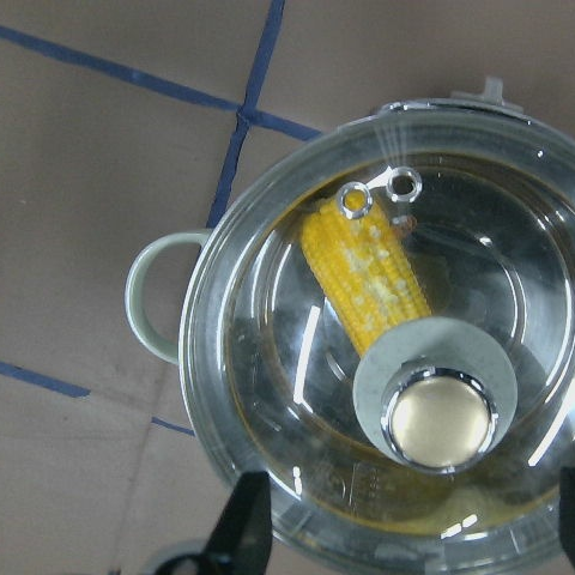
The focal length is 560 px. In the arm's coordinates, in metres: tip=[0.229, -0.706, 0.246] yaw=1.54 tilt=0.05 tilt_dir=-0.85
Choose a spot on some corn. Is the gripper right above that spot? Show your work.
Corn: at (357, 258)
Spot straight below the gripper: (407, 422)
Gap right in the image ≈ -0.024 m
Gap up in the image ≈ 0.054 m
Image right, in the arm's axes = (cos(yaw), sin(yaw)) = (cos(1.54), sin(1.54)) = (0.031, 1.000)
Image up, in the arm's axes = (-sin(yaw), cos(yaw)) = (-1.000, 0.031)
Move = gap right × image right + gap up × image up = -0.024 × (0.031, 1.000) + 0.054 × (-1.000, 0.031) = (-0.055, -0.022) m
New position = tip + move = (0.229, -0.706) + (-0.055, -0.022) = (0.174, -0.728) m
Distance to move = √((-0.055)² + (-0.022)²) = 0.059 m
Lined up (within 0.02 m)? 0.059 ≥ 0.02, so no
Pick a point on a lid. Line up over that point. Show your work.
Lid: at (434, 318)
Spot straight below the gripper: (407, 422)
Gap right in the image ≈ 0.011 m
Gap up in the image ≈ 0.035 m
Image right, in the arm's axes = (cos(yaw), sin(yaw)) = (cos(1.54), sin(1.54)) = (0.031, 1.000)
Image up, in the arm's axes = (-sin(yaw), cos(yaw)) = (-1.000, 0.031)
Move = gap right × image right + gap up × image up = 0.011 × (0.031, 1.000) + 0.035 × (-1.000, 0.031) = (-0.035, 0.012) m
New position = tip + move = (0.229, -0.706) + (-0.035, 0.012) = (0.194, -0.694) m
Distance to move = √((-0.035)² + 0.012²) = 0.037 m
Lined up before the move (within 0.02 m)? 0.037 ≥ 0.02, so no
